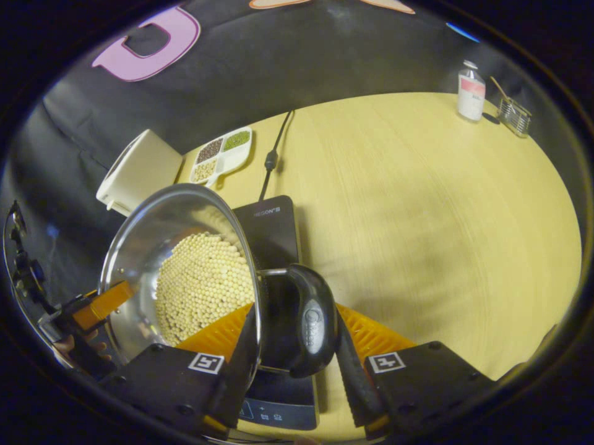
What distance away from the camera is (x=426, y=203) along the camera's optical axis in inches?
8.77

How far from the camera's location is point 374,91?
35.6 cm

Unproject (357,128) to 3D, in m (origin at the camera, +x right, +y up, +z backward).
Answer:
(0.116, 0.204, -0.325)

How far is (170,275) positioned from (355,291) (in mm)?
242

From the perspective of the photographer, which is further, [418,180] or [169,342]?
[418,180]

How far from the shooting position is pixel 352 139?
31.4 cm

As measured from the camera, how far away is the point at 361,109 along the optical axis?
353 mm

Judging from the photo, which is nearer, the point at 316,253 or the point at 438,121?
the point at 316,253

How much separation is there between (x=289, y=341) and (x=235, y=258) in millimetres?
110

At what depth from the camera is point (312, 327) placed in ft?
0.320

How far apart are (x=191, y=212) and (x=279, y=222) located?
10.3 centimetres

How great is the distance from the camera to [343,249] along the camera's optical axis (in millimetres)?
233

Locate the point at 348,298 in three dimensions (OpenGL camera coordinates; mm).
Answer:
(59, -97, -204)

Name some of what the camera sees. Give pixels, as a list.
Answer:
- small glass holder [515, 115]

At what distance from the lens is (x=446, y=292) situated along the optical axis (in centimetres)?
16.6

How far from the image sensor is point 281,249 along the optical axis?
196 millimetres

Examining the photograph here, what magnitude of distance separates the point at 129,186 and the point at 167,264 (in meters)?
0.208

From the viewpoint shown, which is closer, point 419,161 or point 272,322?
point 272,322
